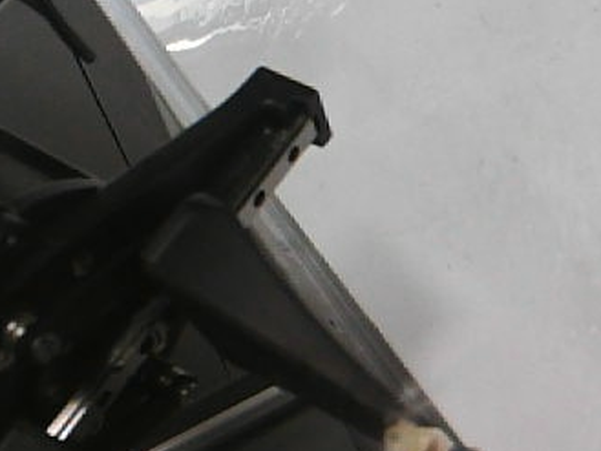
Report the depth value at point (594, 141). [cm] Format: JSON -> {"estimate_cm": 27.4}
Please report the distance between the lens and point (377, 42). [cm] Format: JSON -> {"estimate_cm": 37.5}
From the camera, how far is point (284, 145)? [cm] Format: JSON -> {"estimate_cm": 21.5}
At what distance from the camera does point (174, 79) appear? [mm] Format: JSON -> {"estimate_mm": 508}
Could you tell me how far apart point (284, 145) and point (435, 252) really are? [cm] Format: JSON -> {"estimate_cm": 11.5}
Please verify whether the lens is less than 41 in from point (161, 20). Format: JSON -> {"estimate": true}
